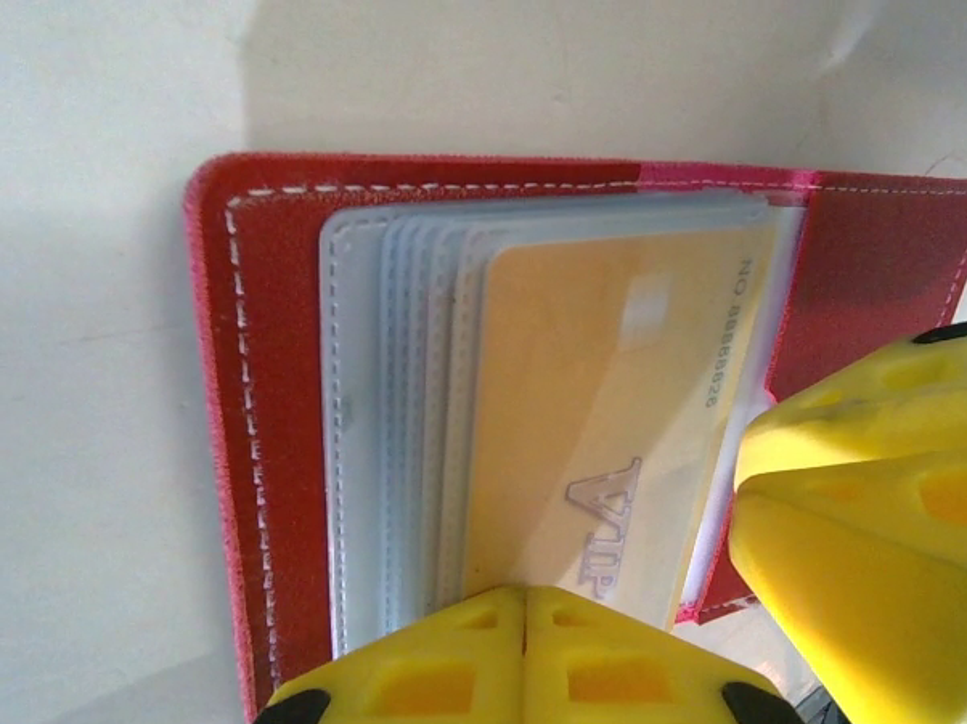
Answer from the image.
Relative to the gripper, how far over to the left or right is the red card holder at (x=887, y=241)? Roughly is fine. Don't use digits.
Right by three inches.
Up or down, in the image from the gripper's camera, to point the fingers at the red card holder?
Up.
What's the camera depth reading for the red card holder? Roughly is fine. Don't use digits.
Five inches.
